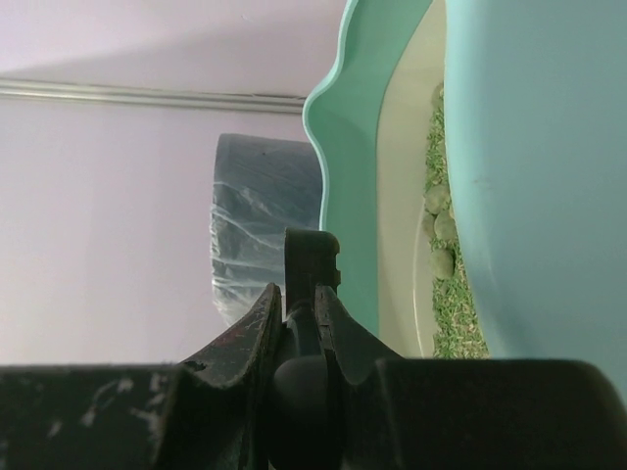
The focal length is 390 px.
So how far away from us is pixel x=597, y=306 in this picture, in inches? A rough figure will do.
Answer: approx. 5 in
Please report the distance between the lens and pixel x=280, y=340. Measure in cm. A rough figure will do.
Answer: approx. 11 cm
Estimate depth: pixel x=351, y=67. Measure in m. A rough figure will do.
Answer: approx. 0.35 m
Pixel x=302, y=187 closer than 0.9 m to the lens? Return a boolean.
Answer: true
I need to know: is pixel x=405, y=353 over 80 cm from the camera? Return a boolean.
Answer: false
